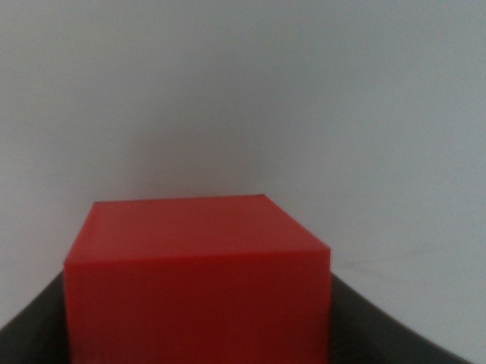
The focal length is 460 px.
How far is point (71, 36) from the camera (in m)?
0.14
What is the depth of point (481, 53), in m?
0.16
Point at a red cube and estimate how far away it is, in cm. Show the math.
Pixel: (196, 274)
Opposite edges: (65, 279), (329, 279)
Size in pixels = 329 - 65 = 264 px
Physical size ≈ 5.3 cm
Depth = focal length × physical size / size in pixels = 460 × 5.3 / 264 = 9.2 cm
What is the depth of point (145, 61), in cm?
14.4
